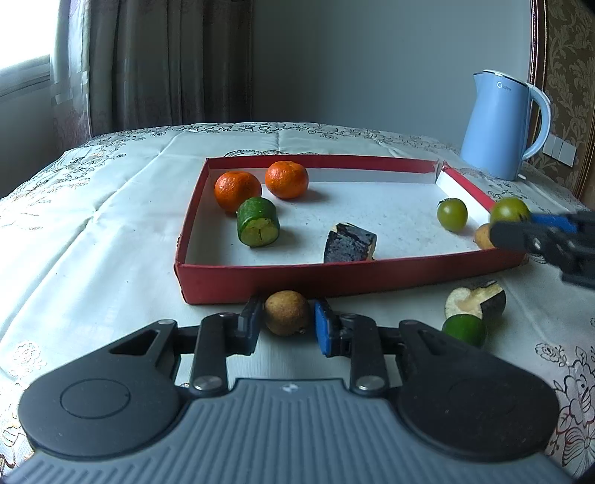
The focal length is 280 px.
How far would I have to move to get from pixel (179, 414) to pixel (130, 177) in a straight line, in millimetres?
368
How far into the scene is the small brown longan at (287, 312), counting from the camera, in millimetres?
147
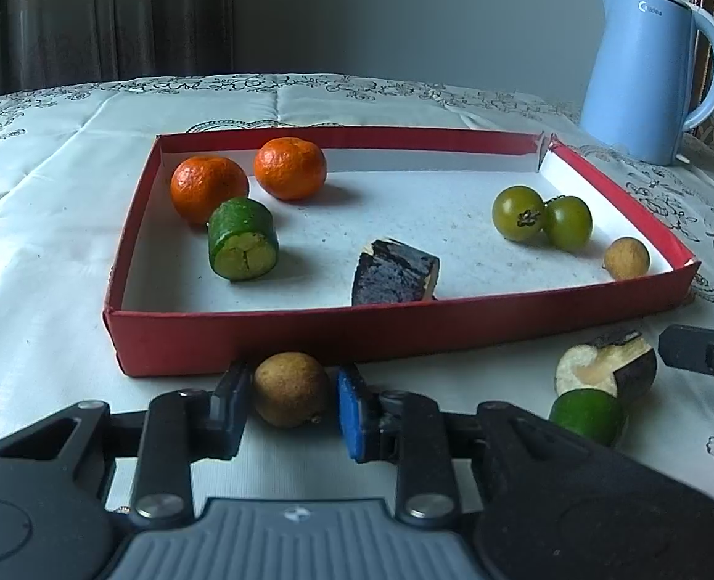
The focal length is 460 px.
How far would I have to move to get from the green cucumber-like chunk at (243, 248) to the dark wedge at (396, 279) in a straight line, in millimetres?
70
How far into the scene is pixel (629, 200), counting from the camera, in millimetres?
283
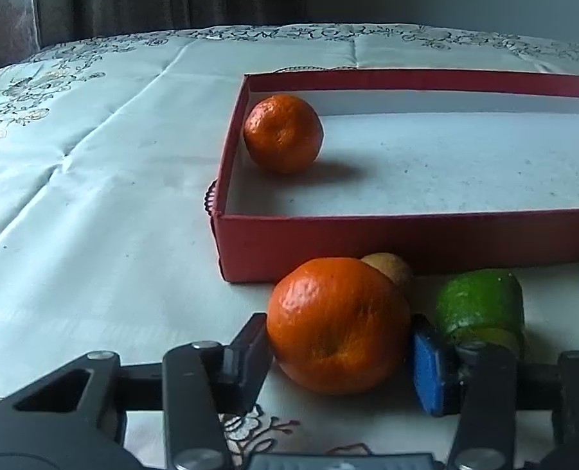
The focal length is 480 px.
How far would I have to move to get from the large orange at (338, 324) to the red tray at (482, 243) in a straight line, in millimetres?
91
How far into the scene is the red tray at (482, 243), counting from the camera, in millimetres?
187
